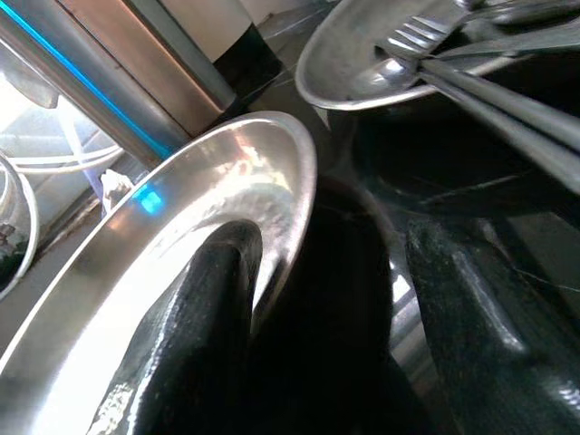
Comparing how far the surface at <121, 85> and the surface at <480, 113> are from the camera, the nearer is the surface at <480, 113>.
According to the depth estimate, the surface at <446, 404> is 86 millimetres from the camera.
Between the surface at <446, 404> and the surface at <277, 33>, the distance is 382 millimetres.
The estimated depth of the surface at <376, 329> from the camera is 108 millimetres.
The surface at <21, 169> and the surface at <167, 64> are 302 millimetres apart.
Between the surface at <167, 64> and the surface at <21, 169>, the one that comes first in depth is the surface at <167, 64>.
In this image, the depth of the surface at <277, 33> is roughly 380 millimetres.
